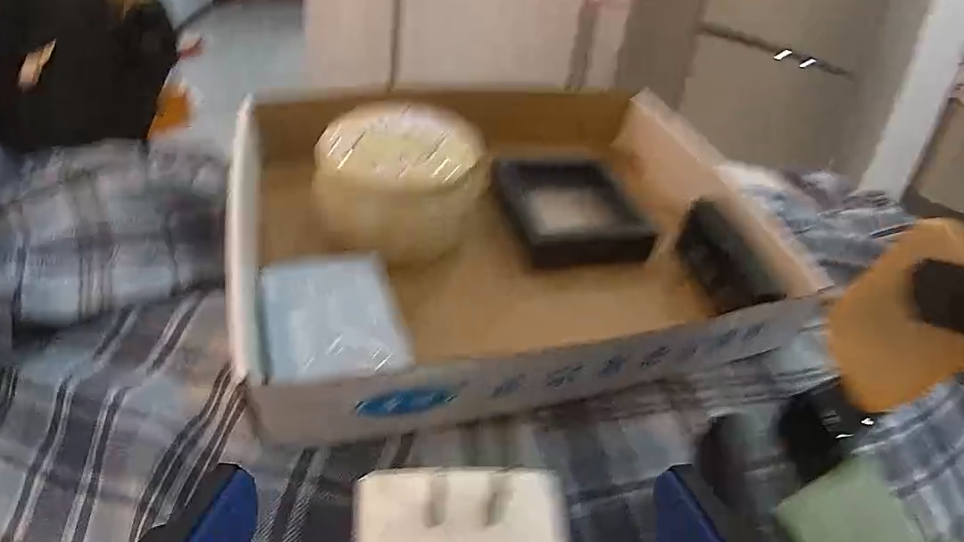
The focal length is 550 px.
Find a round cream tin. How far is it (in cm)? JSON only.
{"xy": [398, 179], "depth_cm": 20.7}
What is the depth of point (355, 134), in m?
0.22
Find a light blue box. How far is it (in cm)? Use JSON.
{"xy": [331, 322], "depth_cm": 18.6}
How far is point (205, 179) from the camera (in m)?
0.25
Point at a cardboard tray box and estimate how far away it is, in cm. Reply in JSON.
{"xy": [679, 153], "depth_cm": 29.0}
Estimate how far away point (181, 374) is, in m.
0.19
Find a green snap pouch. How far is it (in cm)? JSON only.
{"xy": [853, 528], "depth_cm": 15.3}
